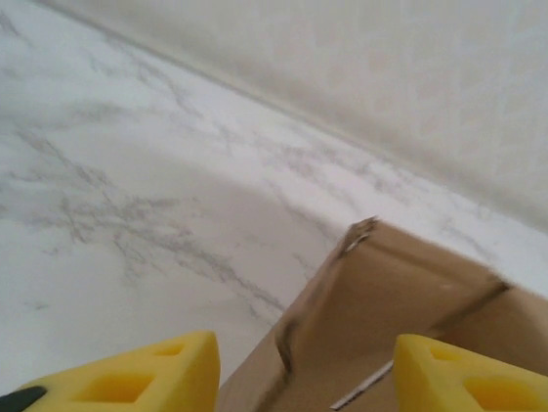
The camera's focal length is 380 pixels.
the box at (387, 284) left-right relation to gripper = right
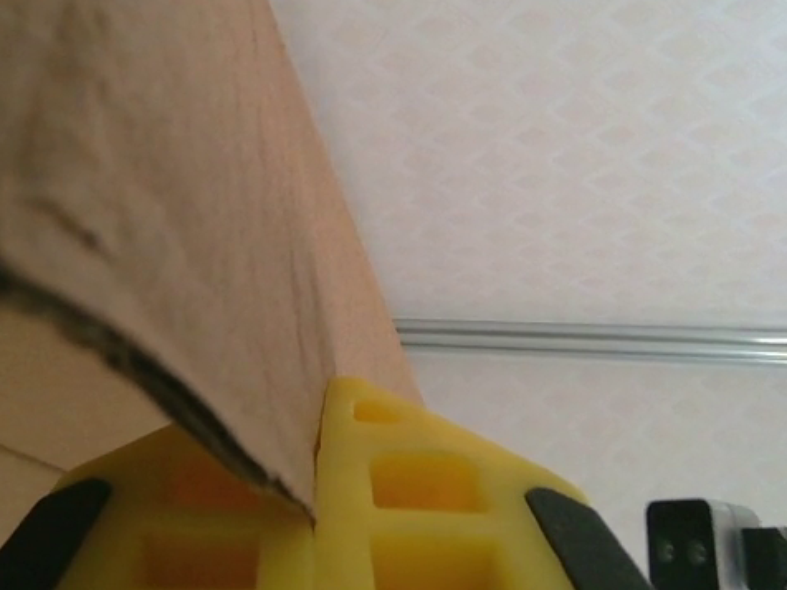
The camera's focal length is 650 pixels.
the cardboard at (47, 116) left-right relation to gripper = left
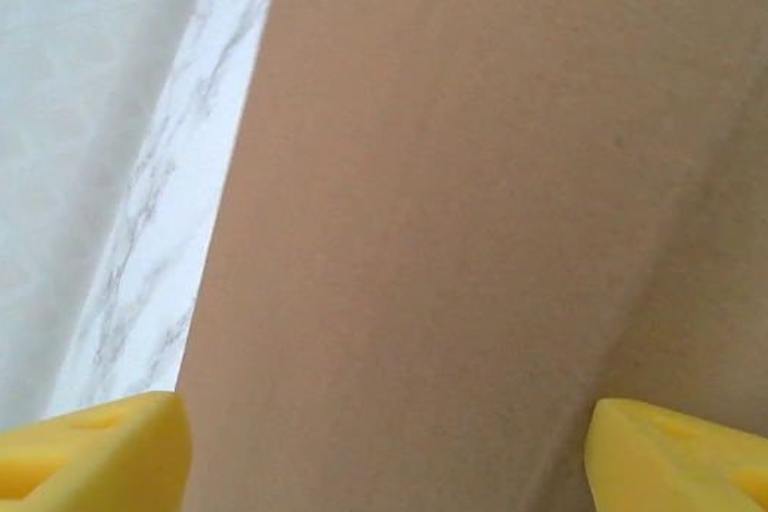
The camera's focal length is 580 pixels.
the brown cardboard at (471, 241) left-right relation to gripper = right
